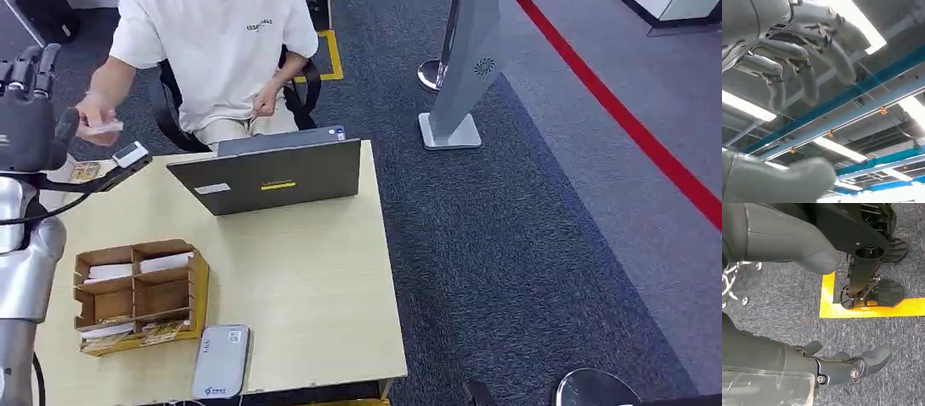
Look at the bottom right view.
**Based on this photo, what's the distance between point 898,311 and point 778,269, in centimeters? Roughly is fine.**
67 cm

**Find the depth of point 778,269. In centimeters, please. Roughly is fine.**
102 cm

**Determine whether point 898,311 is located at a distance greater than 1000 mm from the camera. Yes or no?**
No

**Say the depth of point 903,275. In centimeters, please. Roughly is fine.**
64 cm

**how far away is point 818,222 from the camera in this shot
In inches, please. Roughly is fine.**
10 in

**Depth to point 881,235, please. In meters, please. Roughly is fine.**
0.27 m

